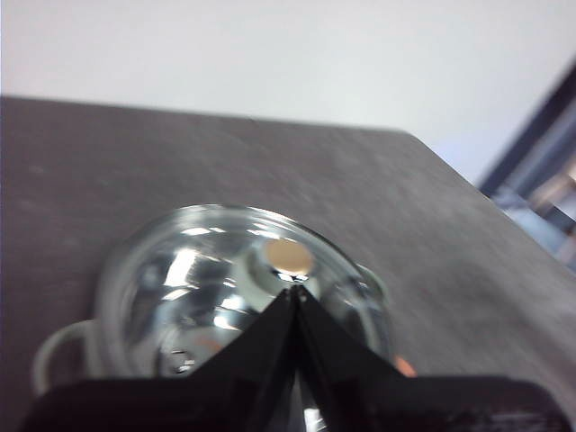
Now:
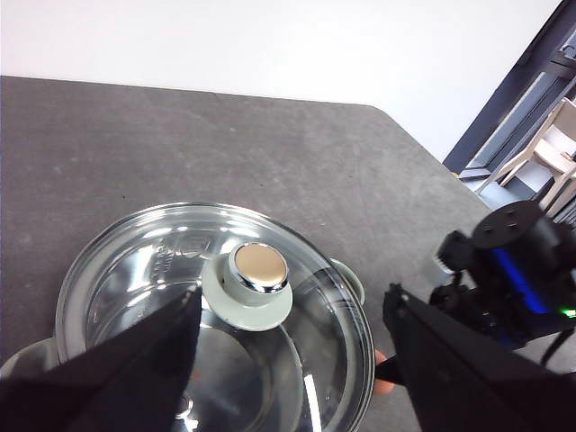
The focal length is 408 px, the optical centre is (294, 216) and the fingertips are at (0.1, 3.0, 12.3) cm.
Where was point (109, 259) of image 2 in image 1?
[147, 253]
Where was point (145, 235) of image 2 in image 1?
[181, 232]
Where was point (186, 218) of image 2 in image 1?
[219, 219]
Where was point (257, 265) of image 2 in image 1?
[285, 257]
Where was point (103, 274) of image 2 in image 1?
[141, 265]
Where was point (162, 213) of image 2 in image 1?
[197, 213]
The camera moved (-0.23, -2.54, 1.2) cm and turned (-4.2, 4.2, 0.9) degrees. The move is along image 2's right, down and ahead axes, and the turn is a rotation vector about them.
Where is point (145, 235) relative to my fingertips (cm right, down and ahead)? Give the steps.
Match in image 1: (181, 232)
Lens distortion: small
Corrected for the turn = (181, 232) rotated by (4.2, -4.2, -0.9) degrees = (148, 204)
Shift in y = 204 - 235 = -31 px
Pixels from centre = 204 - 216 = -12 px
Depth = (focal length · move down - pixels from centre · move ahead) / shift = (408 · (-2.54) - (-12) · 1.2) / (-31) = (-1036.32 - (-14.4)) / (-31) = -1021.92 / (-31) = 33.0 cm
Right of the camera = (x - centre x) · depth / focal length = (145 - 294) · 33.0 / 408 = -12.1 cm
Down from the camera = (y - centre y) · depth / focal length = (235 - 216) · 33.0 / 408 = 1.5 cm
Offset = (right, down, depth) - fingertips = (-12.1, 1.5, 33.0) - (0.1, 3.0, 12.3) = (-12.2, -1.5, 20.7) cm
Would closing now pinch that exact spot? no
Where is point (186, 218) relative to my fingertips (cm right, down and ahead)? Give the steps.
Match in image 1: (219, 219)
Lens distortion: small
Corrected for the turn = (219, 219) rotated by (4.2, -4.2, -0.9) degrees = (187, 190)
Shift in y = 190 - 218 = -28 px
Pixels from centre = 190 - 216 = -26 px
Depth = (focal length · move down - pixels from centre · move ahead) / shift = (408 · (-2.54) - (-26) · 1.2) / (-28) = (-1036.32 - (-31.2)) / (-28) = -1005.12 / (-28) = 35.9 cm
Right of the camera = (x - centre x) · depth / focal length = (186 - 294) · 35.9 / 408 = -9.5 cm
Down from the camera = (y - centre y) · depth / focal length = (218 - 216) · 35.9 / 408 = 0.2 cm
Offset = (right, down, depth) - fingertips = (-9.5, 0.2, 35.9) - (0.1, 3.0, 12.3) = (-9.6, -2.8, 23.6) cm
Would closing now pinch that exact spot? no
